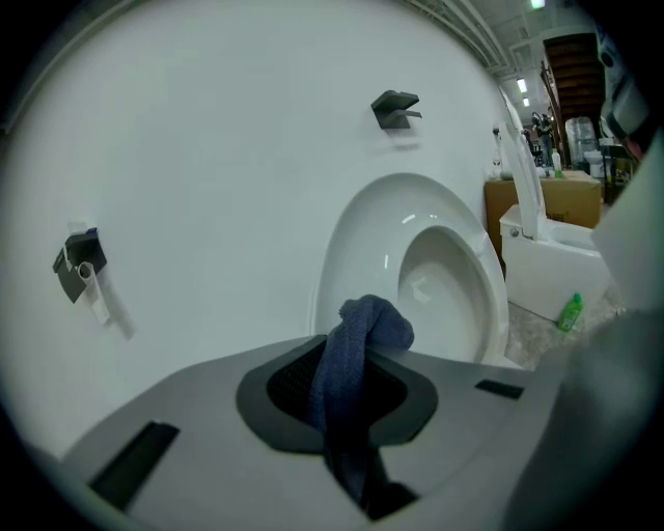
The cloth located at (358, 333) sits 9.1 cm from the camera.
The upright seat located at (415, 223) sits 16.3 cm from the camera.
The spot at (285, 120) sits 32.1 cm from the camera.
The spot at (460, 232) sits 19.1 cm from the camera.
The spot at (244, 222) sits 34.1 cm from the camera.
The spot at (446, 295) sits 18.6 cm from the camera.
